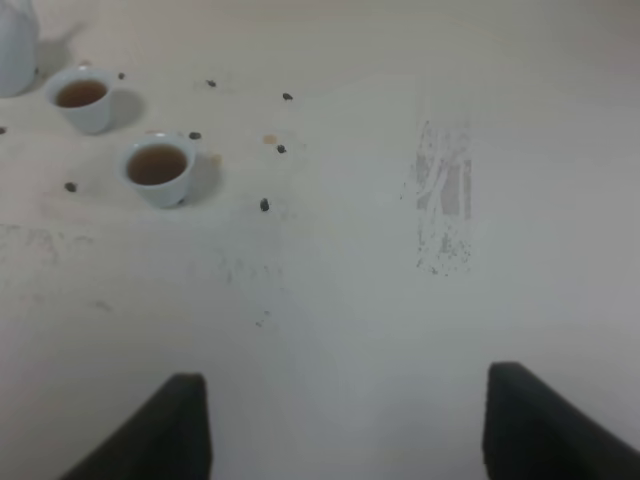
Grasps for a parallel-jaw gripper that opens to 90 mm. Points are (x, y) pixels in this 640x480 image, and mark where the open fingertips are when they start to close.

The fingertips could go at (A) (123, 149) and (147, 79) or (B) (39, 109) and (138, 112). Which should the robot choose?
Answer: B

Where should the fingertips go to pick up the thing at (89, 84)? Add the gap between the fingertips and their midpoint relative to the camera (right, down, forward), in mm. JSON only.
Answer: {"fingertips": [[39, 126], [138, 96]], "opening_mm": 66, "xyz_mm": [-156, -76, 343]}

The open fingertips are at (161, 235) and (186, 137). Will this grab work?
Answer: Yes

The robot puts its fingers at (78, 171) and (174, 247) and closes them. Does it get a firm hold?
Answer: No

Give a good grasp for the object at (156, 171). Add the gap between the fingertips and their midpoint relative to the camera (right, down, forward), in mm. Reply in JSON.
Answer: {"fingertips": [[106, 198], [218, 165]], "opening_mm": 68, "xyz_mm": [-95, -25, 304]}

